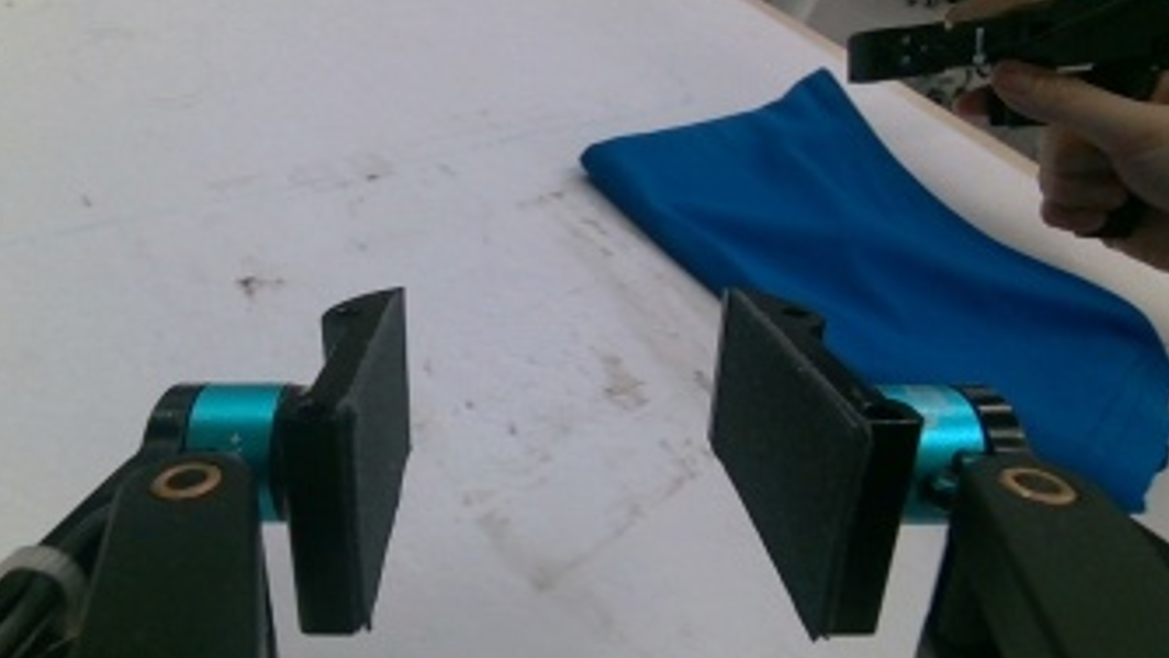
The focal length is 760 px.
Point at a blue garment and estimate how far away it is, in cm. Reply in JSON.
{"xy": [768, 194], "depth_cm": 34.5}
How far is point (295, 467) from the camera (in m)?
0.078
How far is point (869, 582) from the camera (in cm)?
7.9
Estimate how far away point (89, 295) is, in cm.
20.5
